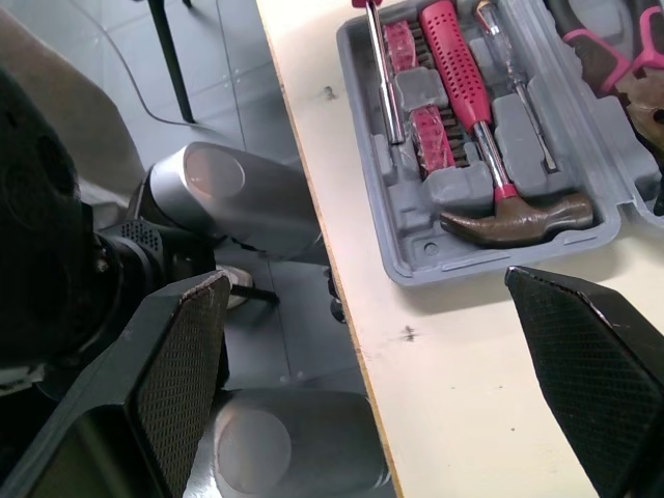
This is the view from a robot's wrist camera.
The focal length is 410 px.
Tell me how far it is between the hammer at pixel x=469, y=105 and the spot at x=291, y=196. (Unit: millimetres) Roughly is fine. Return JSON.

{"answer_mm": 221}

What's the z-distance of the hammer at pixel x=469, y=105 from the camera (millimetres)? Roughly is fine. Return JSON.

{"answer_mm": 244}

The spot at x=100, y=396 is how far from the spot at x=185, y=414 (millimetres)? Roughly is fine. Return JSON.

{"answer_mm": 19}

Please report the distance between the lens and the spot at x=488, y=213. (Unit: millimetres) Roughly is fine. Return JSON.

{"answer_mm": 228}

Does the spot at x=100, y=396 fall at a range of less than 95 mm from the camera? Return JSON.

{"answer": true}

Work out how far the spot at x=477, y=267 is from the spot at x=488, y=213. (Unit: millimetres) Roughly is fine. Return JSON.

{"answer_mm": 34}

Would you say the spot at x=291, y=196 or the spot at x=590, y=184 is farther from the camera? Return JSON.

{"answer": "spot at x=291, y=196"}

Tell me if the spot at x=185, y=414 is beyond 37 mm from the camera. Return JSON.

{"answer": true}

